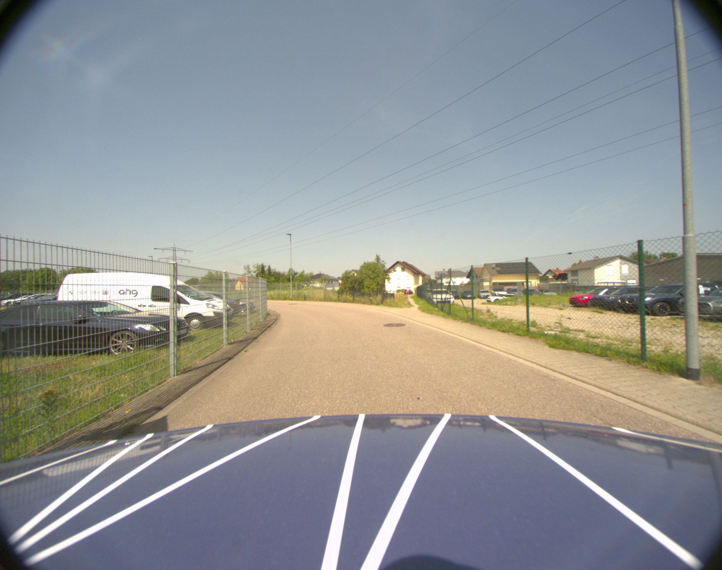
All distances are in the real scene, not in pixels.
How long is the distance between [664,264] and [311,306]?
47732 millimetres

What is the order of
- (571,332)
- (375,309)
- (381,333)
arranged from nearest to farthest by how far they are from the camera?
(381,333)
(571,332)
(375,309)

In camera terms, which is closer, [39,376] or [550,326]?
[39,376]

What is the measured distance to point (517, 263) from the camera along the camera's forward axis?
2236 inches

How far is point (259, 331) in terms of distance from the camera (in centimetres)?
1024

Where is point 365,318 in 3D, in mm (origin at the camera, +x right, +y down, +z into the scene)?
(149, 1562, 13056)

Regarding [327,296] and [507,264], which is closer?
[327,296]

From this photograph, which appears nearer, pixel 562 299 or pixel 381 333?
pixel 381 333

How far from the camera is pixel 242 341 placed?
838 cm

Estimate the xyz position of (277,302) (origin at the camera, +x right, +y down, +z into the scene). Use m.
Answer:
(-9.23, 1.59, 27.50)

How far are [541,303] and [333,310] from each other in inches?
742

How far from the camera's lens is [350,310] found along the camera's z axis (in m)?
17.5

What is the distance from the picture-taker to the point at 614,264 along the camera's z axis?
50.6 meters

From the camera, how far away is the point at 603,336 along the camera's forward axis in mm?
9233

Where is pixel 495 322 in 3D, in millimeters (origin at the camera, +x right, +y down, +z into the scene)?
(6960, 1801, 13268)

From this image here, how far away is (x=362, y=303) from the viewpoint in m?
21.1

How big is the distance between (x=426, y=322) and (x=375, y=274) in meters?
39.9

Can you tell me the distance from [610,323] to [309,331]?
45.7ft

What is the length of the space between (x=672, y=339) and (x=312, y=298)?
80.6ft

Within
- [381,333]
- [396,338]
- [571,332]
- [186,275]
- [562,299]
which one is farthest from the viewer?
[562,299]

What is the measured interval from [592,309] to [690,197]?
16246 millimetres

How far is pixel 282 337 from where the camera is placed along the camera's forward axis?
8.90m

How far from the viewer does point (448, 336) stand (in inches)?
312
